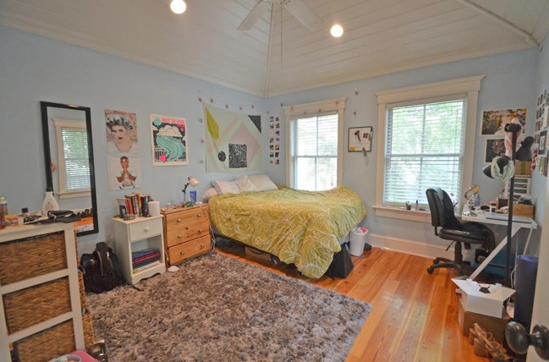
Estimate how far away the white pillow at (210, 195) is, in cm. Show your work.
Opposite edges: (202, 200), (216, 189)
Physical span ~ 26.5 cm
Apparent span = sqrt((216 - 202)**2 + (200 - 189)**2) = 18 px
Focal length ~ 240 px
Distance from the camera = focal length * physical span / apparent span = 240 * 26.5 / 18 = 353.3 cm
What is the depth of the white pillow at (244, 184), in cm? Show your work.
Opposite edges: (244, 175), (254, 191)
Physical span ~ 30.7 cm
Apparent span = sqrt((254 - 244)**2 + (191 - 175)**2) = 19 px
Distance from the camera = focal length * physical span / apparent span = 240 * 30.7 / 19 = 387.8 cm
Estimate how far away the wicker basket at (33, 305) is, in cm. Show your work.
Opposite edges: (5, 316), (70, 296)
Physical span ~ 30.8 cm
Apparent span = sqrt((70 - 5)**2 + (316 - 296)**2) = 68 px
Distance from the camera = focal length * physical span / apparent span = 240 * 30.8 / 68 = 108.7 cm
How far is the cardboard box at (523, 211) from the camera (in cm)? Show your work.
Opposite edges: (512, 209), (534, 211)
Physical span ~ 19.7 cm
Apparent span = sqrt((534 - 512)**2 + (211 - 209)**2) = 22 px
Distance from the camera = focal length * physical span / apparent span = 240 * 19.7 / 22 = 214.9 cm
